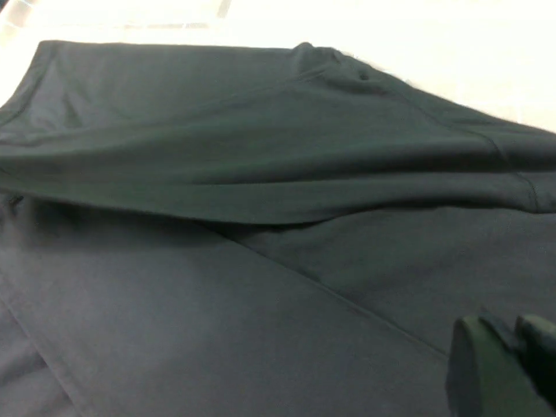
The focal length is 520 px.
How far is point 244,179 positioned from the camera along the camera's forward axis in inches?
17.91

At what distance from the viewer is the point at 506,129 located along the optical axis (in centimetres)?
42.5

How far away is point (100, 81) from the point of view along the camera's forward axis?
56.0cm

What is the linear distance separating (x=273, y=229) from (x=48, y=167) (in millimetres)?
225

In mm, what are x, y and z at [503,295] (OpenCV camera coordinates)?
(157, 61, 358)

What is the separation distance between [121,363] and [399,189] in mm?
249

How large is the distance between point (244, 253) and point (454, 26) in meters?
0.299

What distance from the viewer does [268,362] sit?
36.9cm

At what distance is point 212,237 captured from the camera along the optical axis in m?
0.433

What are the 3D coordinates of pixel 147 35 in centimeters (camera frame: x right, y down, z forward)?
(-14.2, -19.0, 58.9)

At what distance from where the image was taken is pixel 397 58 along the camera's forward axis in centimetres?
49.6

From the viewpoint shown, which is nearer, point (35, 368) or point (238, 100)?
point (35, 368)

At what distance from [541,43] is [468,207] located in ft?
0.616

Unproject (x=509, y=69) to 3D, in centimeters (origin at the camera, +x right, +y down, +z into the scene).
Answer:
(20.5, -12.3, 46.1)

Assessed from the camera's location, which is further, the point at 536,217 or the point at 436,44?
the point at 436,44

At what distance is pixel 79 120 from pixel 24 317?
0.666 ft

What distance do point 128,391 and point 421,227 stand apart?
0.807 feet

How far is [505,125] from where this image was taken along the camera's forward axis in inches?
16.83

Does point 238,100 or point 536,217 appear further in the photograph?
point 238,100

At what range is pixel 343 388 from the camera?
35.0 centimetres

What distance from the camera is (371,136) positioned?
17.72 inches
